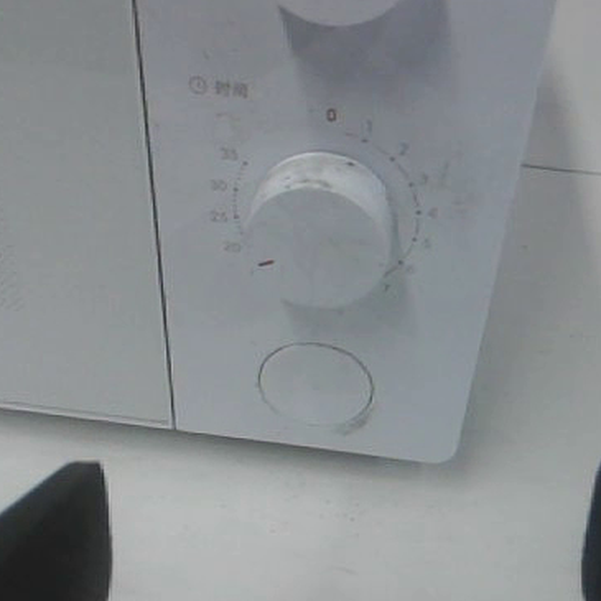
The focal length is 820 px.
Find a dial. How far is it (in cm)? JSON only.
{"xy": [321, 231], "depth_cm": 19.9}
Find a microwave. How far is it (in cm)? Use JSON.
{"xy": [165, 185], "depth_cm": 21.7}
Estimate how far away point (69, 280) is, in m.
0.241
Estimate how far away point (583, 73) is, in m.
0.603
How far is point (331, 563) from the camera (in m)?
0.257
